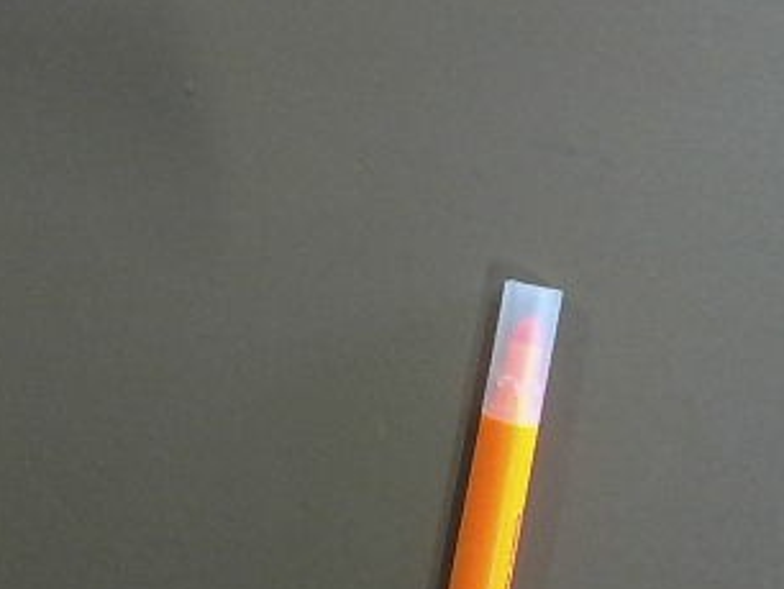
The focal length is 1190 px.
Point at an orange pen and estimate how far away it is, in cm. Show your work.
Position in the image: (508, 428)
Opposite edges: (461, 512), (522, 524)
Apparent size = √((522 - 461)² + (524 - 512)²) = 62 px
Physical size ≈ 1.6 cm
Distance from the camera = focal length × physical size / apparent size = 1190 × 1.6 / 62 = 30.7 cm
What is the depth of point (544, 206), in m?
0.322
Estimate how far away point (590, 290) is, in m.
0.322
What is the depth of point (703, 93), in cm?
32.9
